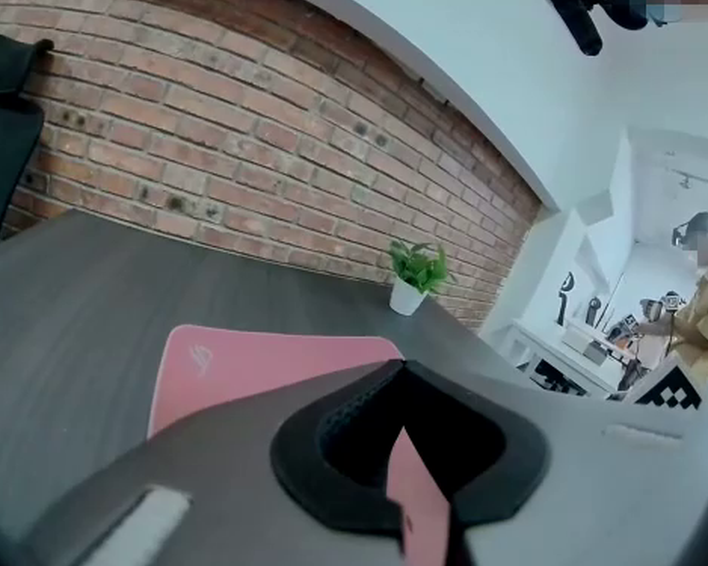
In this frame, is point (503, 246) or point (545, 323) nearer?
point (503, 246)

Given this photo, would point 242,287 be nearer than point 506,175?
Yes

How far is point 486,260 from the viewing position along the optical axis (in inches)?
39.45

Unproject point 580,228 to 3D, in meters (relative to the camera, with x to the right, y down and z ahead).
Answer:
(1.378, -0.301, 0.947)

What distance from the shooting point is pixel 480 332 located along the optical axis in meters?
1.26

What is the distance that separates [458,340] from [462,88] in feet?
2.39

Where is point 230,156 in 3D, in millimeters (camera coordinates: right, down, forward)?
(-316, -297, 490)

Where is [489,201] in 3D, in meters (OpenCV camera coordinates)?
(0.588, -0.353, 0.835)

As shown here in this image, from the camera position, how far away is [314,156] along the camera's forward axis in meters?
0.55

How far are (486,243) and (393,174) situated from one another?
616 mm

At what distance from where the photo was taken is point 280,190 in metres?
0.57

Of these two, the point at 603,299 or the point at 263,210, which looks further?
the point at 603,299

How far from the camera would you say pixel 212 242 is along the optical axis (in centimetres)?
57.0

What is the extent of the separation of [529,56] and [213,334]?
1188 mm

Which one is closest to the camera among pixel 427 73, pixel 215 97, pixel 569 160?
pixel 215 97

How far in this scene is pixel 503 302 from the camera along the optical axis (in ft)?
3.78

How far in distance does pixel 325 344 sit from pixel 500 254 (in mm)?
1047

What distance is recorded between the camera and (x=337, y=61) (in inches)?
17.30

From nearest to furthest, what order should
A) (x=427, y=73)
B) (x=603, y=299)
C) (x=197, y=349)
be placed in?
1. (x=197, y=349)
2. (x=427, y=73)
3. (x=603, y=299)

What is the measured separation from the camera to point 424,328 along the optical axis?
2.019 ft

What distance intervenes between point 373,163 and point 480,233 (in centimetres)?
60.8

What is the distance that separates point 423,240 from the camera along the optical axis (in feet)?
2.64

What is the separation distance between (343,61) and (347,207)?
414 millimetres
